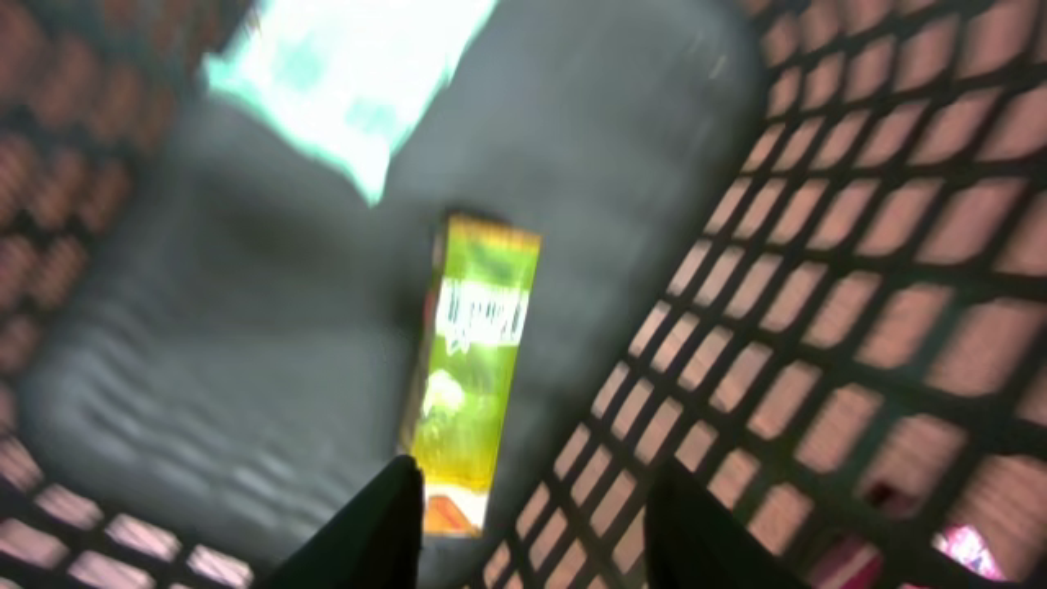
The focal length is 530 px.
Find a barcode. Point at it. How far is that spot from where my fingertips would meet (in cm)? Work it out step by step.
Where the fingertips would meet: at (520, 484), depth ≈ 9.5 cm
Barcode: at (481, 310), depth ≈ 21.5 cm
Ahead = object depth - fingertip depth = 21.5 - 9.5 = 12.0 cm
Right of the fingertips ≈ -1.7 cm
Down from the fingertips ≈ -2.8 cm
Distance = √(ahead² + right² + down²) = √(12.0² + (-1.7)² + (-2.8)²) = 12.4 cm
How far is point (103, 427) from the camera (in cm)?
24.4
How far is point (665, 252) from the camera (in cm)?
28.1
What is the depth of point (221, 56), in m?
0.220
